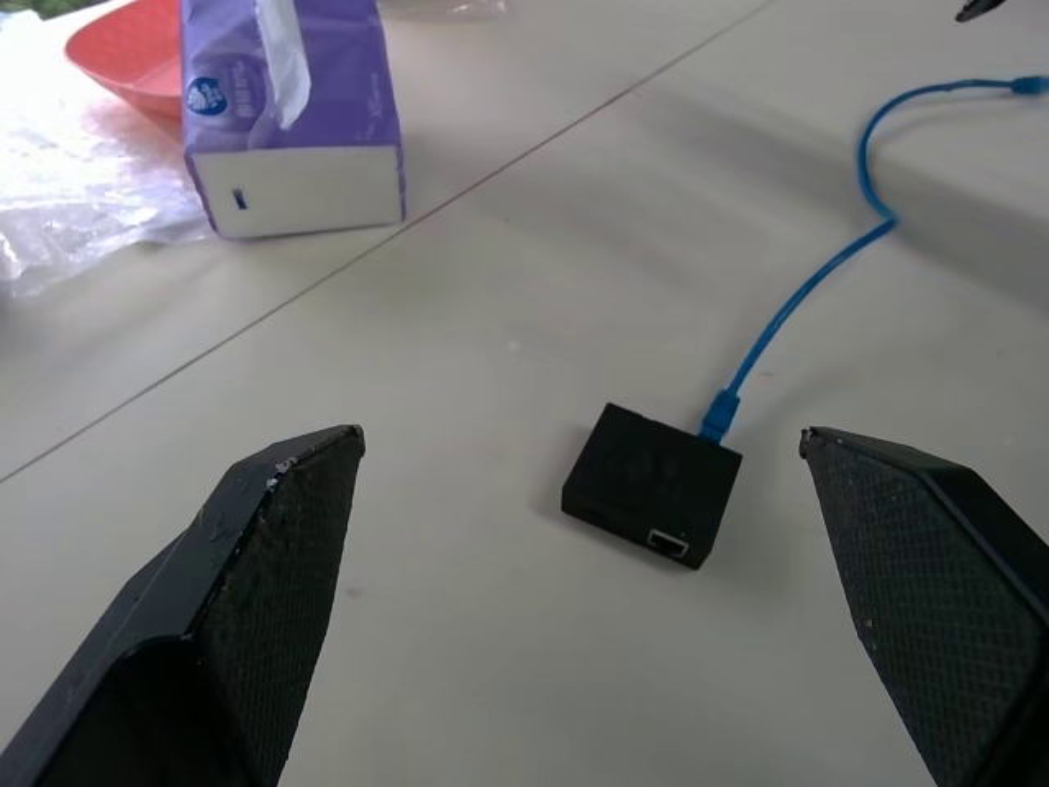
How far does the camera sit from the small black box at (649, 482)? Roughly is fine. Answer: Estimated at 23 centimeters.
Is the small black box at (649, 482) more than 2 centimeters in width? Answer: Yep
